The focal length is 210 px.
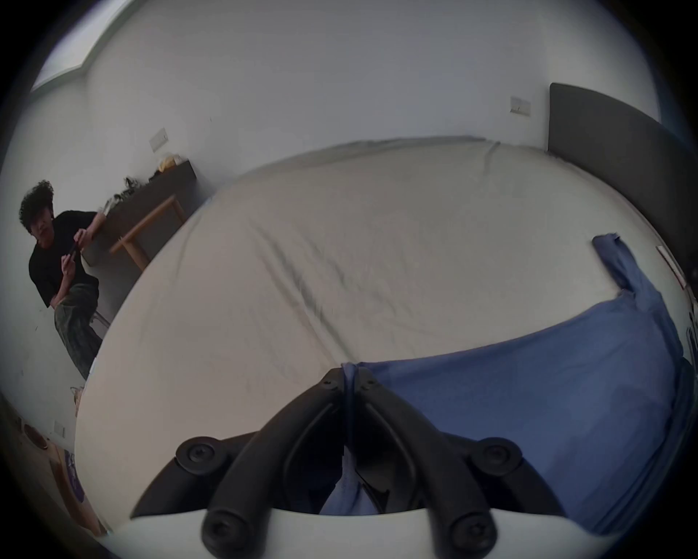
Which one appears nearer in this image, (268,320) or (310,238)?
(268,320)

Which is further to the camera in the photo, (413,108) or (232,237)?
(413,108)

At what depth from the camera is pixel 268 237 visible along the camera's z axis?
367 millimetres

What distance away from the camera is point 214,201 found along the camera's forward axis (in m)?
0.711

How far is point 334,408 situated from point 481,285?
0.212 metres

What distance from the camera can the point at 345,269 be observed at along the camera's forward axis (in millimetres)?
266

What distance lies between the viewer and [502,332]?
0.542ft

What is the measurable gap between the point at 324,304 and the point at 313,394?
0.155m

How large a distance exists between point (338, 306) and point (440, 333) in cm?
11.2

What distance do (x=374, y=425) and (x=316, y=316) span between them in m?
0.162

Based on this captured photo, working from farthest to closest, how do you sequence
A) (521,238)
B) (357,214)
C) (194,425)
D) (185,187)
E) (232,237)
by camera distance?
1. (185,187)
2. (232,237)
3. (357,214)
4. (521,238)
5. (194,425)

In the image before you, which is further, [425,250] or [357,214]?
[357,214]

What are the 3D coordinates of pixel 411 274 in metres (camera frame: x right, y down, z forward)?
(0.075, -0.007, 0.239)

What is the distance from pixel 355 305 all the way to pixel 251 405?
0.151m

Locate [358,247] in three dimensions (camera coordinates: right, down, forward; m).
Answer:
(0.014, -0.047, 0.292)

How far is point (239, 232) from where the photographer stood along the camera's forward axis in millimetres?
416

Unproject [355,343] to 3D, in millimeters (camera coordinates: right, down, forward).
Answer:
(6, 61, 193)

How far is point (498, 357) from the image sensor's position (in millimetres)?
146

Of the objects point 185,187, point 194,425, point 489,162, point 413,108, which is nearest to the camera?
point 194,425

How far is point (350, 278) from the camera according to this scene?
0.833 feet

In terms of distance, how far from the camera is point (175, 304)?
288 millimetres

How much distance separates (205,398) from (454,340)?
0.270 meters

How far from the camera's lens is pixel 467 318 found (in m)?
0.185
